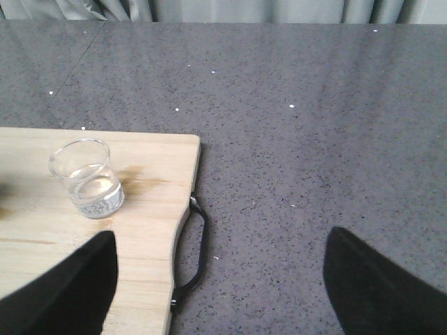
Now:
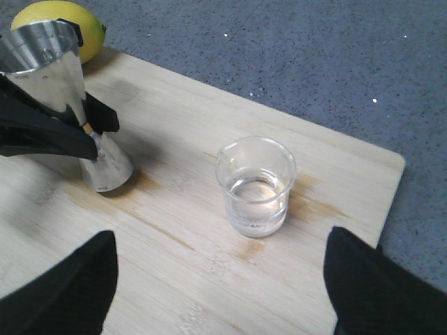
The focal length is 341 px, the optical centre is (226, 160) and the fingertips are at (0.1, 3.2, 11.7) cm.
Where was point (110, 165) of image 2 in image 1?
out of view
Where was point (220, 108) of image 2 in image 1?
[56, 142]
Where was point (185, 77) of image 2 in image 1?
[19, 128]
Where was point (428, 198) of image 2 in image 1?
[222, 157]
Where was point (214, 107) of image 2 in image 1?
[50, 142]
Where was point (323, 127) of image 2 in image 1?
[139, 133]
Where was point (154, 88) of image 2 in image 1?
out of view
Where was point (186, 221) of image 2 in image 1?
[45, 227]
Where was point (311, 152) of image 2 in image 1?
[135, 150]
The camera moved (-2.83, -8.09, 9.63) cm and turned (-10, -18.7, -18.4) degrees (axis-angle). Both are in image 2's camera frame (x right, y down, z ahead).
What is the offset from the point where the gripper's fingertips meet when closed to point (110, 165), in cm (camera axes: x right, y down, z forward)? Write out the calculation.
In image 1: out of view, so can't triangulate
Depth by eye ~ 25.2 cm
Right of the camera = (x - centre x) * depth / focal length = (110 - 226) * 25.2 / 341 = -8.6 cm
Down from the camera = (y - centre y) * depth / focal length = (165 - 160) * 25.2 / 341 = 0.4 cm
Offset = (right, down, depth) - fingertips = (-8.6, 0.4, 25.2) - (0.1, 3.2, 11.7) = (-8.7, -2.8, 13.5) cm
Between the fingers? no
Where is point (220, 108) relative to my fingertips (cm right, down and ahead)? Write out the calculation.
In image 1: (56, 142)
Lens distortion: small
Corrected for the turn = (56, 142) rotated by (10, 18.7, 18.4) degrees = (197, 53)
Shift in y = 53 - 108 = -55 px
Pixels from centre = 53 - 160 = -107 px
Depth = (focal length * move down - pixels from centre * move ahead) / shift = (341 * (-8.09) - (-107) * 9.63) / (-55) = (-2758.69 - (-1030.41)) / (-55) = -1728.28 / (-55) = 31.4 cm
Right of the camera = (x - centre x) * depth / focal length = (220 - 226) * 31.4 / 341 = -0.6 cm
Down from the camera = (y - centre y) * depth / focal length = (108 - 160) * 31.4 / 341 = -4.8 cm
Offset = (right, down, depth) - fingertips = (-0.6, -4.8, 31.4) - (0.1, 3.2, 11.7) = (-0.7, -8.0, 19.7) cm
Between the fingers? no
